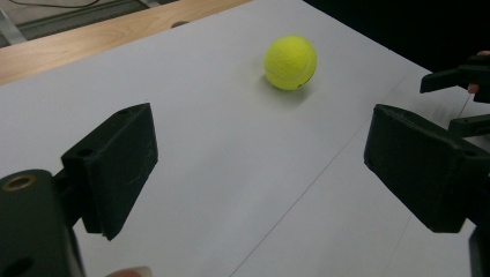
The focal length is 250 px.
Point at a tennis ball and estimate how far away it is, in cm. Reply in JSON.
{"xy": [290, 59], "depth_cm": 28.7}
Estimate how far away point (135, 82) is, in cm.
29.8
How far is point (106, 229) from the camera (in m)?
0.070
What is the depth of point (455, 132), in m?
0.260
